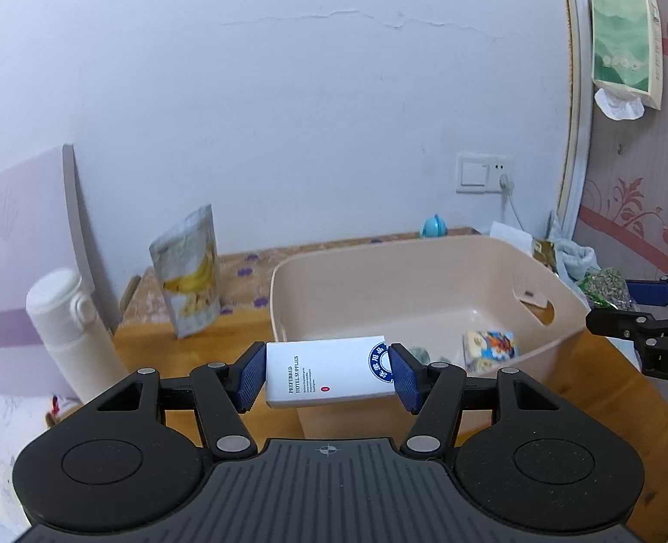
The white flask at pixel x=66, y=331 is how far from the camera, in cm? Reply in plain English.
The white flask at pixel x=66, y=331 is at a depth of 19.2 cm.
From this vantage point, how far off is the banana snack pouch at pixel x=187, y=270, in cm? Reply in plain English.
Measured from the camera, the banana snack pouch at pixel x=187, y=270 is 38.9 cm away.
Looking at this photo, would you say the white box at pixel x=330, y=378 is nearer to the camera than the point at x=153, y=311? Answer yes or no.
yes
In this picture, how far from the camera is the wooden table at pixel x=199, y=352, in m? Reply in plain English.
The camera is separated from the wooden table at pixel x=199, y=352 by 0.388 m.
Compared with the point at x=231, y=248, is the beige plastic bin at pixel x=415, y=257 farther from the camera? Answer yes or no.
no
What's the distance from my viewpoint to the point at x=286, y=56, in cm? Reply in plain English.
Seen from the camera, the point at x=286, y=56 lies at a depth of 47.3 cm.
